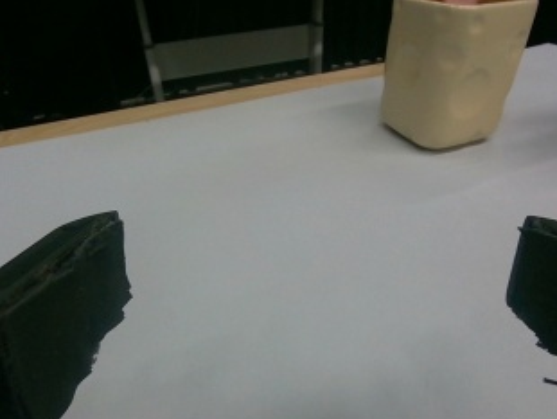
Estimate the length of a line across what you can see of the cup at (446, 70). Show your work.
Physical size ≈ 10.1 cm
Edges: (384, 65), (515, 77)
Size in pixels = √((515 − 384)² + (77 − 65)²) = 132 px
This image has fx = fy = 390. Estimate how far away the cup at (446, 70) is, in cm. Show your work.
Distance = focal length × physical size ÷ size in pixels = 390 × 10.1 ÷ 132 = 29.8 cm
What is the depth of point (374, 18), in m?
1.90
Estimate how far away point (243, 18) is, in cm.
164.7
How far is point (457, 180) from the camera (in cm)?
29.2
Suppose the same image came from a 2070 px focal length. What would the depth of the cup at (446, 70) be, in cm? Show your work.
Distance = focal length × physical size ÷ size in pixels = 2070 × 10.1 ÷ 132 = 158.4 cm
